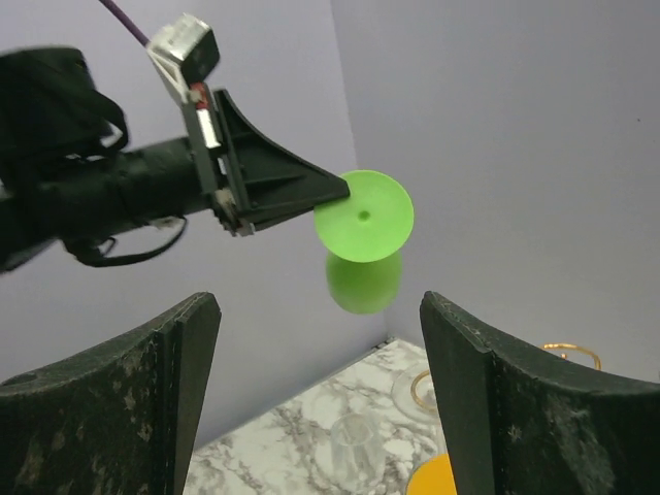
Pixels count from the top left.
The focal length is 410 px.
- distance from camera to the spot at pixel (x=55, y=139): 26 centimeters
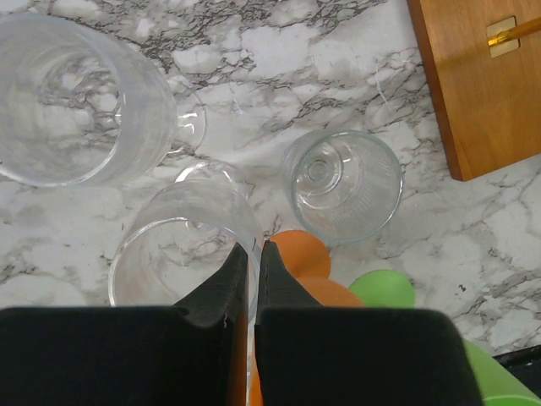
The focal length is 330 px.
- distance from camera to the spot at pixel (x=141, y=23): 27 centimeters
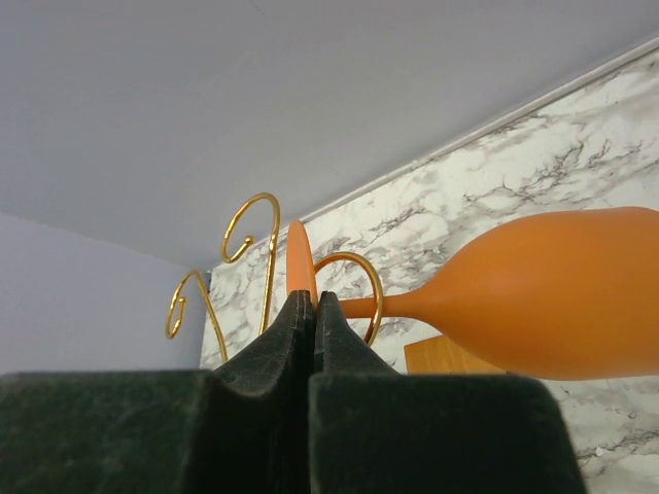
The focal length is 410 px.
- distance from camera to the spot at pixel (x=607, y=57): 47 centimeters
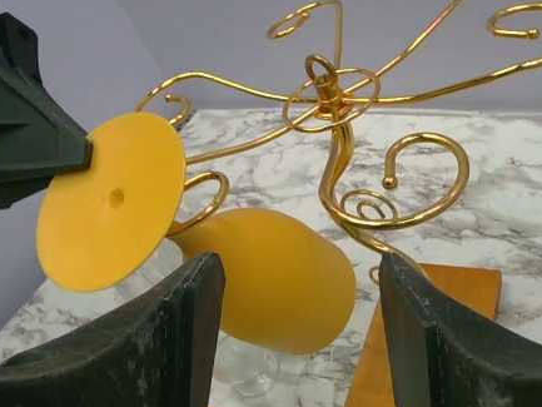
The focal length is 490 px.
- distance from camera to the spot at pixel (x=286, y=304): 25 centimeters
